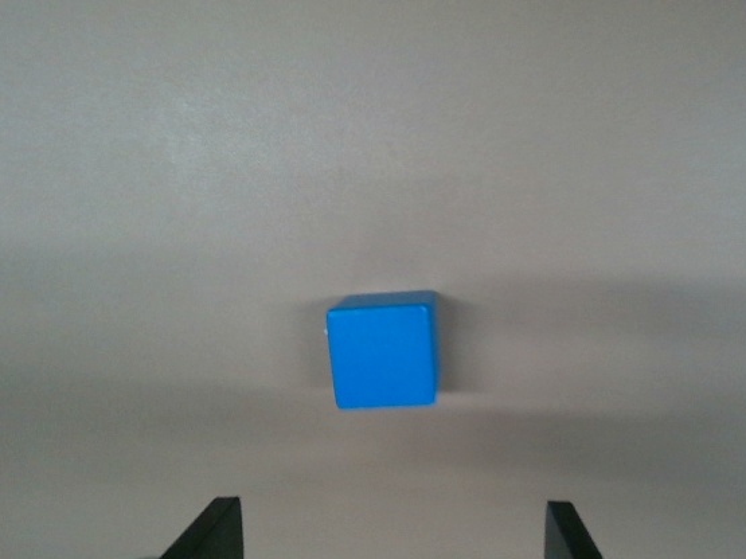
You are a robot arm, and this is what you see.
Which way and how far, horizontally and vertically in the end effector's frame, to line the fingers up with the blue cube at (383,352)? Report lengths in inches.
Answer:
The in-plane displacement from the gripper axis to the blue cube at (383,352) amounts to 0.5 in to the left and 1.4 in up.
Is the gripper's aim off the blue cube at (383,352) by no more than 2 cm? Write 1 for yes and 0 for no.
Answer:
0
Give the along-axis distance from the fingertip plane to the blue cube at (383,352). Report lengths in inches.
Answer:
The along-axis distance from the fingertips to the blue cube at (383,352) works out to 3.5 in.
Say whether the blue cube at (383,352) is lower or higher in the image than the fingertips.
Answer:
The blue cube at (383,352) is higher in the image.
